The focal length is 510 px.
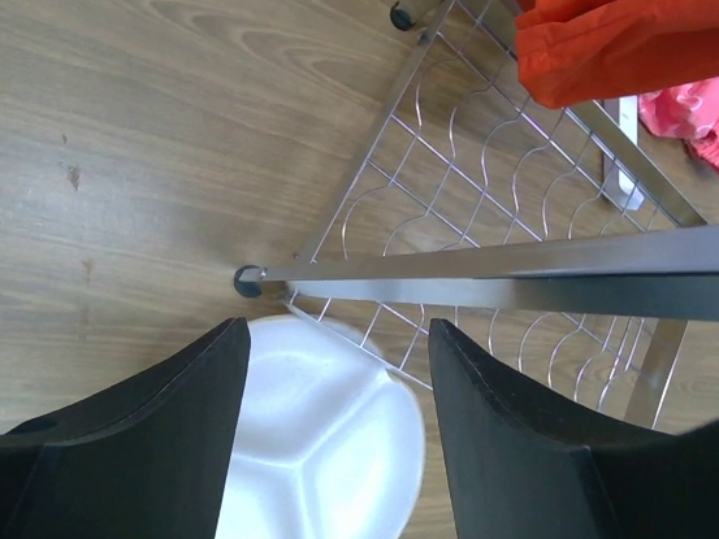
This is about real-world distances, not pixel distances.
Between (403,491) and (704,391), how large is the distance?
45.3 centimetres

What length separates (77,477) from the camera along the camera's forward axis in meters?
0.06

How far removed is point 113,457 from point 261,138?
337 millimetres

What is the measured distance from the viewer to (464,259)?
0.467ft

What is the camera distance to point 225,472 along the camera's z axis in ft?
0.40

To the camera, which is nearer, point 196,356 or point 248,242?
point 196,356

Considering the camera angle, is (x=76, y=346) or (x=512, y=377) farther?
(x=76, y=346)

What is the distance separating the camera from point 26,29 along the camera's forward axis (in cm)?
31.3

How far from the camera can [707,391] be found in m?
0.63

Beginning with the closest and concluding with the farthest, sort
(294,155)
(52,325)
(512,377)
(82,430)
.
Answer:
1. (82,430)
2. (512,377)
3. (52,325)
4. (294,155)

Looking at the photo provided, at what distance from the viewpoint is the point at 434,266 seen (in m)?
0.15

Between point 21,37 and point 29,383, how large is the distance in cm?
21.6

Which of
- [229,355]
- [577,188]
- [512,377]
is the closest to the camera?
[512,377]

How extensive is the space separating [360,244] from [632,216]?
0.34 metres

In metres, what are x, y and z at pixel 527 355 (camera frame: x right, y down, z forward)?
(0.163, 0.083, 0.494)

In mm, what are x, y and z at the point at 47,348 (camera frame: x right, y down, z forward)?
(-197, 50, 318)

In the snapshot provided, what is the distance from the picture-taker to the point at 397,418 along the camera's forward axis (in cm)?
39.6

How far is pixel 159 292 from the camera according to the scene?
0.35m

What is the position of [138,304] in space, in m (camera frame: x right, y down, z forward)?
(-0.149, 0.024, 0.342)

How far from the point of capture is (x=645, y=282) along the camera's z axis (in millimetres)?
94

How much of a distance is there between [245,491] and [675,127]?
57.2 centimetres

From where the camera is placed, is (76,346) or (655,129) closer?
(76,346)

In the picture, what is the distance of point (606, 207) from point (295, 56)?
0.36m
